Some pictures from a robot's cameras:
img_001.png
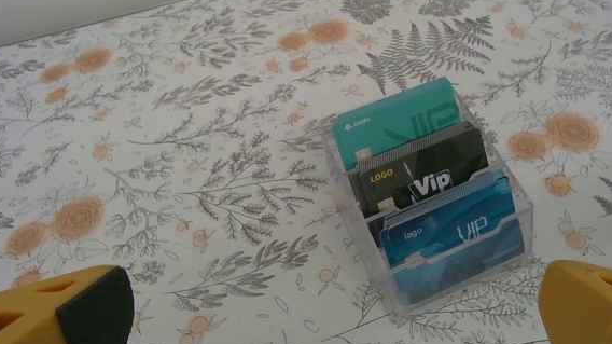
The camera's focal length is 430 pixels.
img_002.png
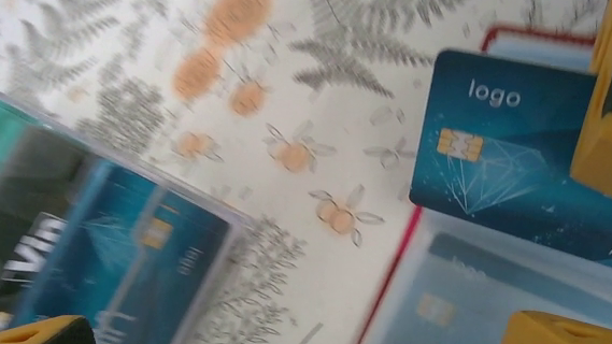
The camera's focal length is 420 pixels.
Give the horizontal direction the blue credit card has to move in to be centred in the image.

Right.

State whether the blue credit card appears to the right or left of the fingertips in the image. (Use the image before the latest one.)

Right.

